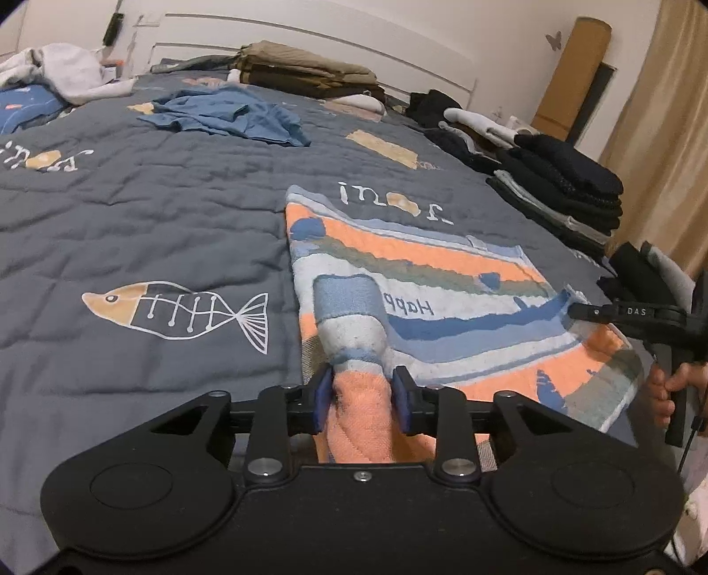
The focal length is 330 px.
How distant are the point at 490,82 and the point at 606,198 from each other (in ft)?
4.526

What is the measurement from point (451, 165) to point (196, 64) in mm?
1149

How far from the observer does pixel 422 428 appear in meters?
0.096

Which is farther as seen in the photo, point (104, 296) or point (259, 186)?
point (259, 186)

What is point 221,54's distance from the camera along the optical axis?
3.718ft

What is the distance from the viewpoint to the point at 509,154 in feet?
2.744

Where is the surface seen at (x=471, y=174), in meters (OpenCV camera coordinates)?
(0.322, -0.350, 0.903)

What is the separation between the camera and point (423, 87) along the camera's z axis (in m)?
1.506

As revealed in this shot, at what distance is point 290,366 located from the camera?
19.5cm

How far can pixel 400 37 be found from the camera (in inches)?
51.63

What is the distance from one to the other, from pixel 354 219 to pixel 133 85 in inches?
32.10

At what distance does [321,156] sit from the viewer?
52.4 cm

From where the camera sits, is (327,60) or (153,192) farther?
(327,60)

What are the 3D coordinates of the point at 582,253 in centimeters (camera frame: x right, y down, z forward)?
(55.5, -9.8, 70.2)

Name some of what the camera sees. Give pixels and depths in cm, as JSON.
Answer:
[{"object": "crumpled blue garment", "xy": [230, 115], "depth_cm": 51.1}]

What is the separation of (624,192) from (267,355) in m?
1.768

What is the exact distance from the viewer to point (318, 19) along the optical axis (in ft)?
3.814

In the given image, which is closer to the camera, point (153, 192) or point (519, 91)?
point (153, 192)
